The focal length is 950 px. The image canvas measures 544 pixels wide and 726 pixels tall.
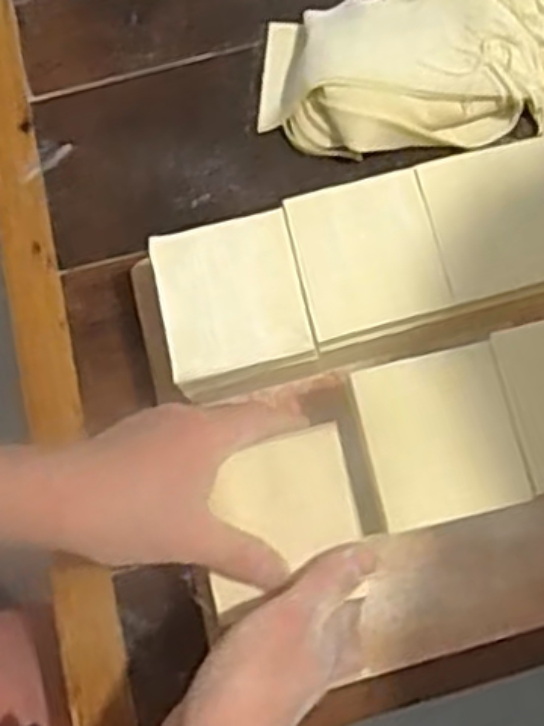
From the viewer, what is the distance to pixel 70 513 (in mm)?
497

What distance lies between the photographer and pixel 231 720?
475mm

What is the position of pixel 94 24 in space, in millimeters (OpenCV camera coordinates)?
(-139, -263, 729)

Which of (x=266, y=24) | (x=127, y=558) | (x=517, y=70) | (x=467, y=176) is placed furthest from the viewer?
(x=266, y=24)

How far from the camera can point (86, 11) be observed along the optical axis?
2.396 ft

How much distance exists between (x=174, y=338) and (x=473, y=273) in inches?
7.23

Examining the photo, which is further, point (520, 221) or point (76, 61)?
point (76, 61)

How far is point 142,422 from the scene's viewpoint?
553 mm

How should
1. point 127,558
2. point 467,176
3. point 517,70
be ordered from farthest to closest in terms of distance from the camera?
point 517,70, point 467,176, point 127,558

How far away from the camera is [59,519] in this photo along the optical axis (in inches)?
19.47

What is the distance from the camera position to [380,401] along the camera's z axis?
56.8cm

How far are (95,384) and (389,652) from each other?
10.33 inches

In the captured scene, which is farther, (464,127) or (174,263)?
(464,127)

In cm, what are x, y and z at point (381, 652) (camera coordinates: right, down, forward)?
(6.9, 17.6, 62.0)

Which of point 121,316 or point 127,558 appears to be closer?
point 127,558

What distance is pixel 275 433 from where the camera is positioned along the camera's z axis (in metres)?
0.575

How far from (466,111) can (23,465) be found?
0.384 m

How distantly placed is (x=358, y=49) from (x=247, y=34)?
0.346 ft

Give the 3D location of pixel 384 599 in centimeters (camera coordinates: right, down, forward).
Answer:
(7.1, 14.5, 62.1)

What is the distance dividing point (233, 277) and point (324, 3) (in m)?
0.269

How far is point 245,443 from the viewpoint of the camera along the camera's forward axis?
56.2 centimetres

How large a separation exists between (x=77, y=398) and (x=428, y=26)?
0.368 m

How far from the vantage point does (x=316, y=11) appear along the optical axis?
2.299 feet
